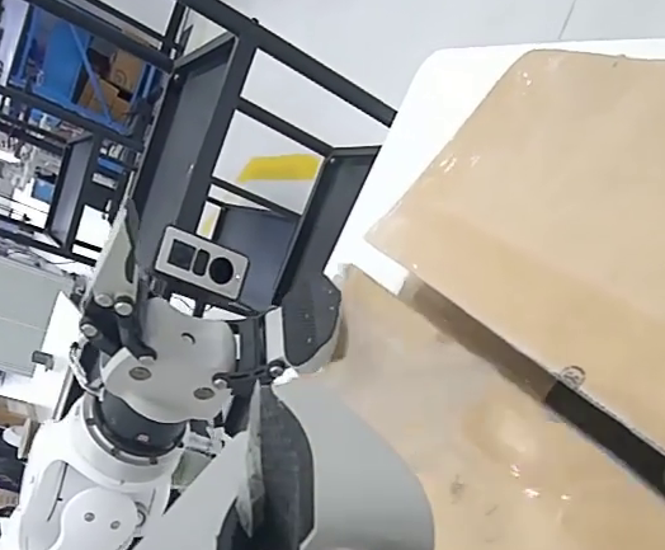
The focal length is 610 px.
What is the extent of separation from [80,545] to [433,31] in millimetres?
1511

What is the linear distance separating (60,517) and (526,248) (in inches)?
13.41

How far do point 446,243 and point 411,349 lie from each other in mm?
55

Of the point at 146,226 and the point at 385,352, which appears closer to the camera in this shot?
the point at 385,352

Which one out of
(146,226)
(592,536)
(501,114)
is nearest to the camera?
(592,536)

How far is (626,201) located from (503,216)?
0.187 feet

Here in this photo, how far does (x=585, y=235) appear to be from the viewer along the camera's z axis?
0.250 meters

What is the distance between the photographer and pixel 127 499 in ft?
1.279

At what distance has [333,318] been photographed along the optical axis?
32.7cm

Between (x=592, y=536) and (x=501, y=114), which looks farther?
(x=501, y=114)

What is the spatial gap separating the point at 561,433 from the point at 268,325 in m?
0.173

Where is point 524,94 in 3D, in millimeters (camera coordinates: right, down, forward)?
(91, -85, 318)

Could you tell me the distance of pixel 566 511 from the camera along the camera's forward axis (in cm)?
21.7

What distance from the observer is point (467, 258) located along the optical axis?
0.963 ft

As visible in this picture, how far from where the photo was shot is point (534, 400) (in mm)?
247

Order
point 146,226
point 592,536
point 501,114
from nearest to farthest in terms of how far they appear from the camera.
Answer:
point 592,536 → point 501,114 → point 146,226

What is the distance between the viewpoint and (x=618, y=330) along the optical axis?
0.217 m

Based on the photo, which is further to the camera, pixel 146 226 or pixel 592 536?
pixel 146 226

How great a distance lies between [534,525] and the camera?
8.82 inches

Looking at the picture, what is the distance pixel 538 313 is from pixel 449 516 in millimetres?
95

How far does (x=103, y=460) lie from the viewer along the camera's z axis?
0.366m

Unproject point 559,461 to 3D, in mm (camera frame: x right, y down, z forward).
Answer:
(84, 70, 227)

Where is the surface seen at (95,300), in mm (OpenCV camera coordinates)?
(-118, 13, 297)
